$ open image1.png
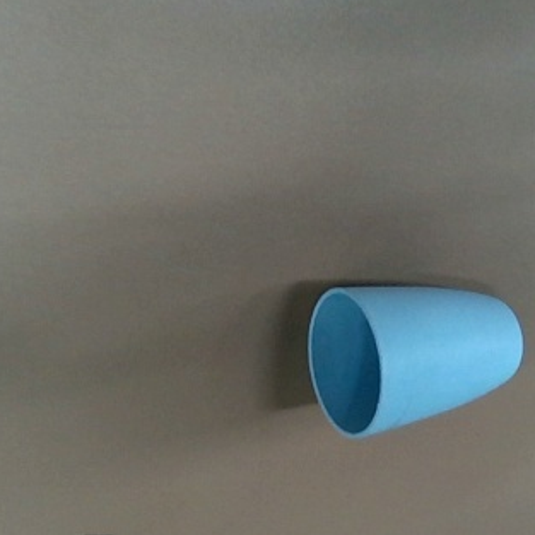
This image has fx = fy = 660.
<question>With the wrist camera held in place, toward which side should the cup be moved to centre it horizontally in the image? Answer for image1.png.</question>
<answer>left</answer>
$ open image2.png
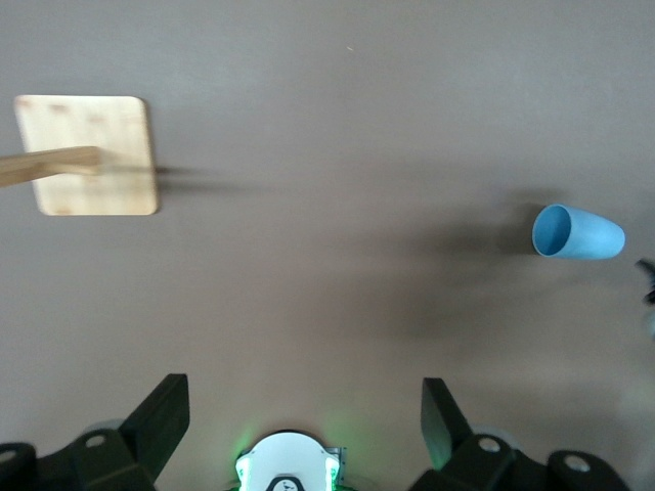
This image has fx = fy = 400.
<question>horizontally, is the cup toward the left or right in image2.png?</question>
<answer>right</answer>
